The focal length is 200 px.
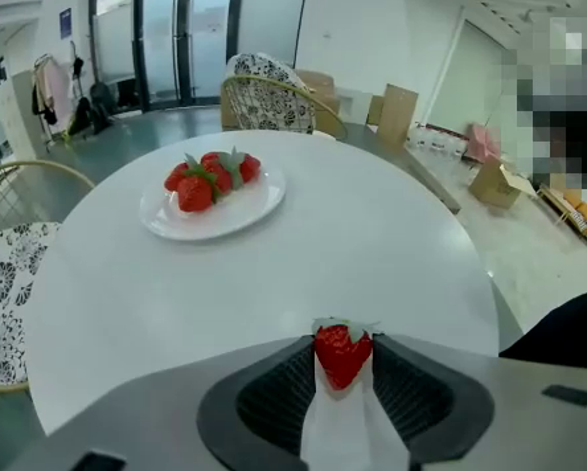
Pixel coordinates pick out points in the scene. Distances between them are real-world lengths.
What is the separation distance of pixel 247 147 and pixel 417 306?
0.313 m

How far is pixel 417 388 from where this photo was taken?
0.053 m

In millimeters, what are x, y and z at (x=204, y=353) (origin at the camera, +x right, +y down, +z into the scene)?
(-57, 70, 111)

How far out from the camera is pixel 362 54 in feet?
7.303

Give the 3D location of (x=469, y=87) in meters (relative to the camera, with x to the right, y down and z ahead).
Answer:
(3.072, -2.861, 2.287)

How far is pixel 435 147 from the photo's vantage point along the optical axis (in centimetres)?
299.6

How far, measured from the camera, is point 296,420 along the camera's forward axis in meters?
0.075

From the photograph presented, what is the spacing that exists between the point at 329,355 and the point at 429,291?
4.07 inches

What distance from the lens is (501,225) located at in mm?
1777

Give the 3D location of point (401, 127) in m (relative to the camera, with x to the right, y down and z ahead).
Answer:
(1.720, -1.856, 2.795)

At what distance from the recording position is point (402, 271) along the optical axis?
0.500 ft

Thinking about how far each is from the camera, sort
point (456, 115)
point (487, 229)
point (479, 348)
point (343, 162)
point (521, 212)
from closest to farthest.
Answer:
point (479, 348) < point (343, 162) < point (487, 229) < point (521, 212) < point (456, 115)

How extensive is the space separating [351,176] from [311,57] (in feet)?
10.557

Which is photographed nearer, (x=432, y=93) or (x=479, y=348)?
(x=479, y=348)

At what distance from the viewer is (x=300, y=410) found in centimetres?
7.9

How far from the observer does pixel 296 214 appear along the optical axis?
19.9 centimetres

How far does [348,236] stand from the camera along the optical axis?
7.12 inches

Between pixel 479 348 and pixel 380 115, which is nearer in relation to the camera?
pixel 479 348

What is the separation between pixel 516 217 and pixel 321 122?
10.956 feet

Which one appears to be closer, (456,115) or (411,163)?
(411,163)

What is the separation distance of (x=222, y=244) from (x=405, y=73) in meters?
3.784

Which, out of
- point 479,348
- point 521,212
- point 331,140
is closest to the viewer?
point 479,348

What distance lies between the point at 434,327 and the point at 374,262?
7.2cm
